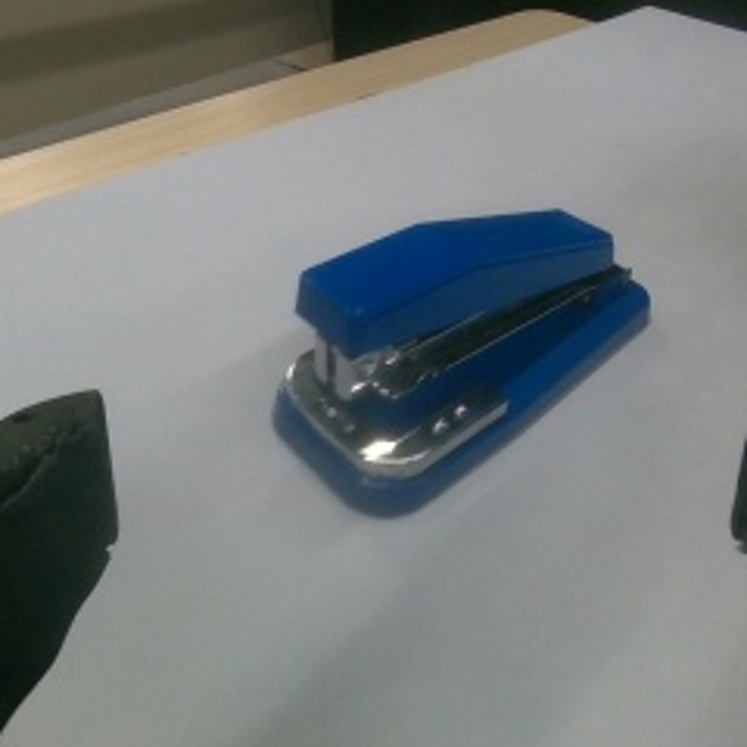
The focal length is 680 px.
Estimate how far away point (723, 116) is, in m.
0.365
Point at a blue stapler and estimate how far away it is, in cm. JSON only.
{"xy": [471, 309], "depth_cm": 18.0}
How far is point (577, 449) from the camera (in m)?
0.198
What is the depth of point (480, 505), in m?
0.184
